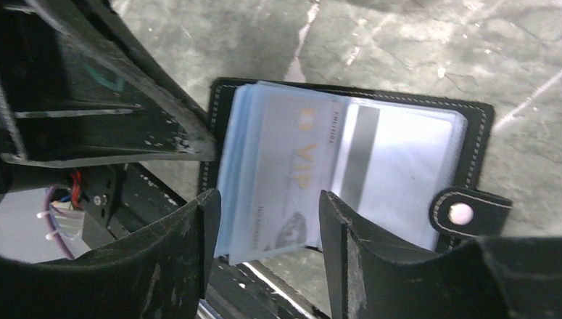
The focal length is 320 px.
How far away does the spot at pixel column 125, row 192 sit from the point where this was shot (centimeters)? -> Roughly 31.6 centimeters.
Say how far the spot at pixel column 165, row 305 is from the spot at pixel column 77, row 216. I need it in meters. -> Roughly 0.355 meters.
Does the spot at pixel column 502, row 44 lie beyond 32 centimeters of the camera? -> No.
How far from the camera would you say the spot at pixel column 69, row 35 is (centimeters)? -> Roughly 11.5 centimeters.
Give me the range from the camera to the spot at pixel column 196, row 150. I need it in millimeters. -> Roughly 149 millimeters.
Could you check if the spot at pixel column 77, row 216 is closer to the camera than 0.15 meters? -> No.
